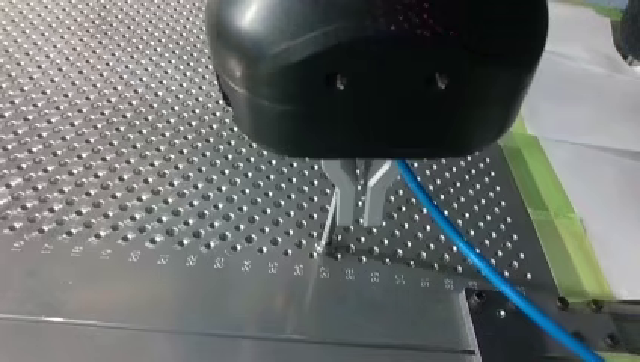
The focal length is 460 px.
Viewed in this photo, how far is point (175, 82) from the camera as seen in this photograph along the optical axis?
0.483 metres

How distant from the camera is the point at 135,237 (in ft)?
1.134

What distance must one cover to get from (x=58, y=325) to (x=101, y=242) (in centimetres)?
6.7

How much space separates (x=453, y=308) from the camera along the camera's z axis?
0.349 metres

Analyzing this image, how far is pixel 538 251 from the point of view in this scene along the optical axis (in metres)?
0.402

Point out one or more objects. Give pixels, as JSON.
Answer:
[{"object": "blue cable", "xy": [468, 249]}]

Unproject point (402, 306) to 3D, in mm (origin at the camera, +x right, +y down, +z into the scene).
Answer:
(57, 83, 342)

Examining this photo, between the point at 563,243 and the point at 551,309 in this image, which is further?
the point at 563,243

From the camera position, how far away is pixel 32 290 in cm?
30.4

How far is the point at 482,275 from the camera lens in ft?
1.228

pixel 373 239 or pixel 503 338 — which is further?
pixel 373 239

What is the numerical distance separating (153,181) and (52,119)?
121 mm

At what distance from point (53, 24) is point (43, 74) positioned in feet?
0.324

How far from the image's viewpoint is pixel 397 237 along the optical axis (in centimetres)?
38.8

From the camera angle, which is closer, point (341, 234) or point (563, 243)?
point (341, 234)

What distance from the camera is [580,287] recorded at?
382mm

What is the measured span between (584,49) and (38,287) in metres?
0.815

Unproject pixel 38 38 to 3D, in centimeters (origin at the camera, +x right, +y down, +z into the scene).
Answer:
(-31.0, -17.0, 49.7)
